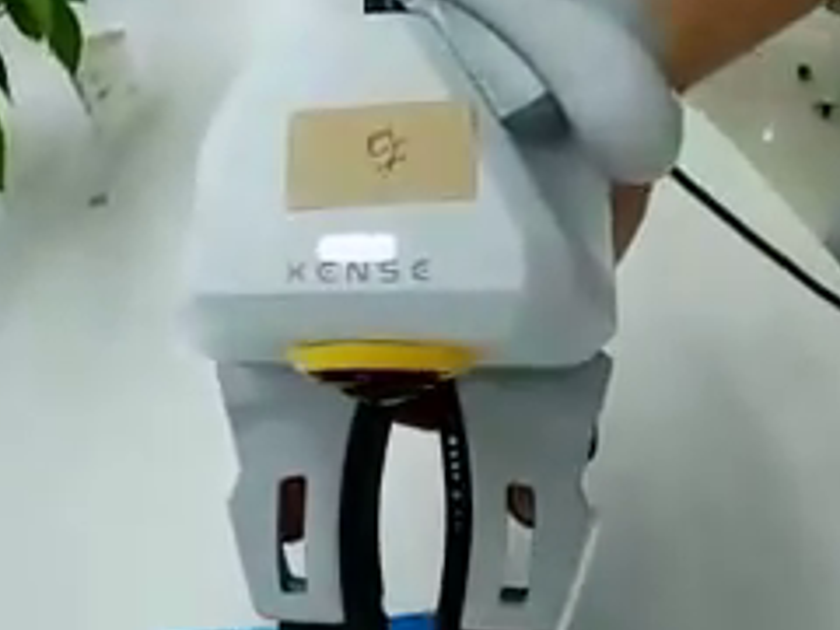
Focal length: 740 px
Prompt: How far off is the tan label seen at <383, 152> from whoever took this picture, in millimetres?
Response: 95 mm.

